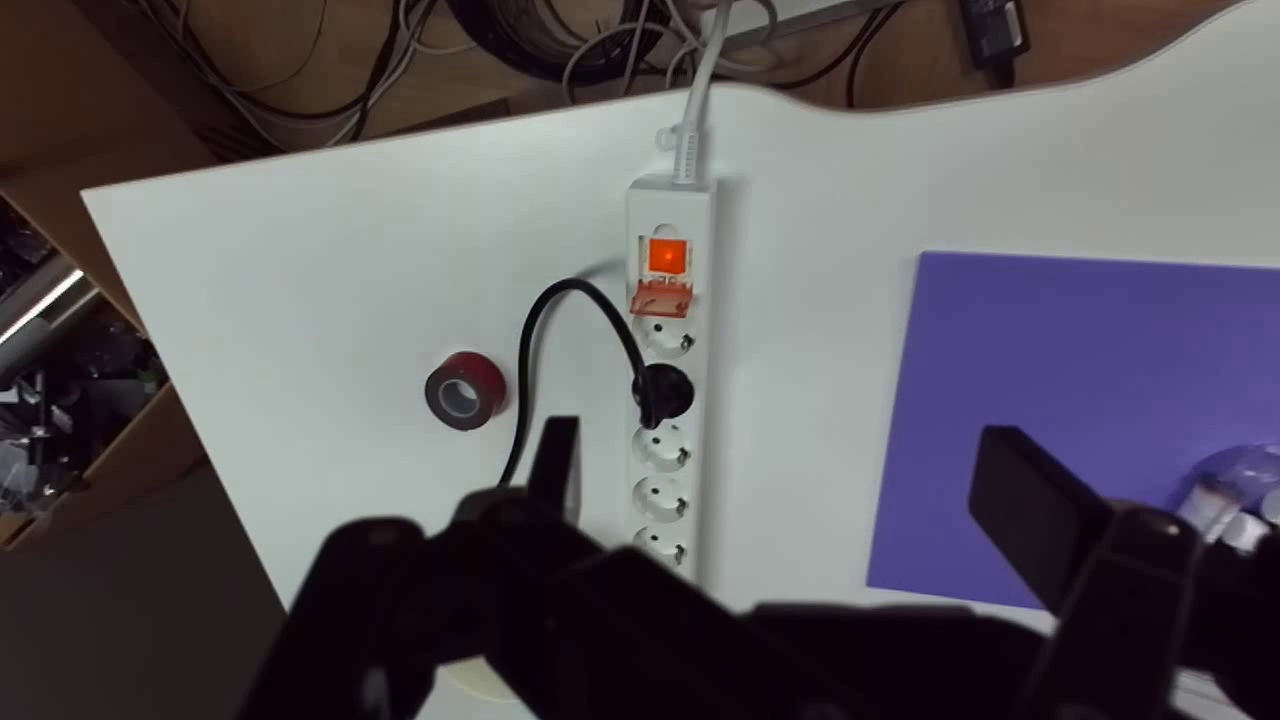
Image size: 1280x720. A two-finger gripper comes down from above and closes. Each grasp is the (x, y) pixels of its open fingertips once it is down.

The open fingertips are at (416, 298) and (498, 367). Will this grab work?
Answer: No

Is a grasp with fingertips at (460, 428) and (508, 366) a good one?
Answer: Yes

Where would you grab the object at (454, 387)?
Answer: [[430, 353], [508, 420]]

